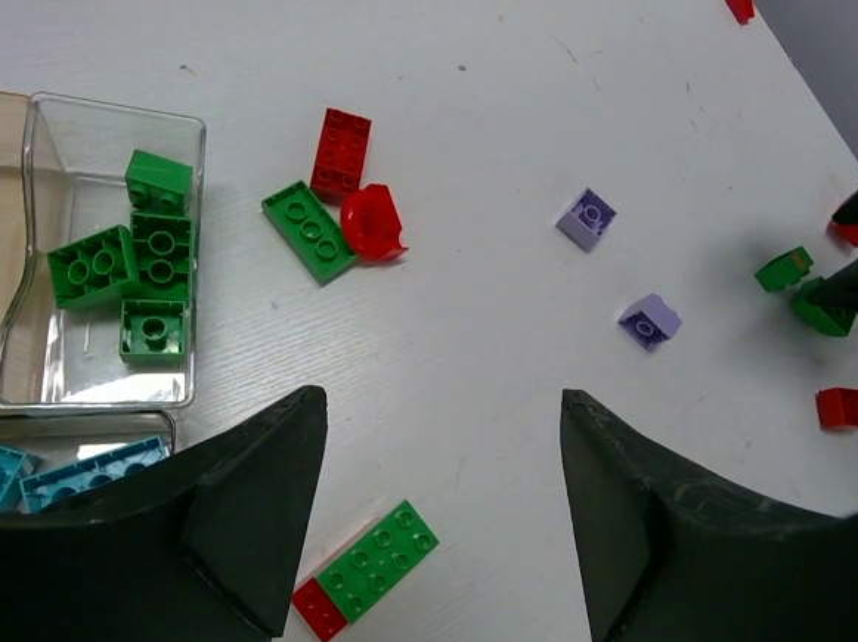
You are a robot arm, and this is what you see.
**Question:** Is the red lego at pixel 372,226 or is the green brick at pixel 93,270 the farther one from the camera? Answer in a sentence.
**Answer:** From the camera's viewpoint, the farther of the red lego at pixel 372,226 and the green brick at pixel 93,270 is the red lego.

**Question:** Depth estimate for the green lego at pixel 297,213, please. Answer in a sentence.
**Answer:** From the lens, the green lego at pixel 297,213 is about 38.0 centimeters away.

**Question:** Based on this photo, what's the distance between the red lego at pixel 372,226 and the green brick at pixel 93,270? Answer in a sentence.
**Answer:** Measured in 3D, the distance from the red lego at pixel 372,226 to the green brick at pixel 93,270 is 16.1 centimeters.

**Question:** The length of the green lego at pixel 297,213 is what? Answer in a sentence.
**Answer:** The length of the green lego at pixel 297,213 is about 6.8 centimeters.

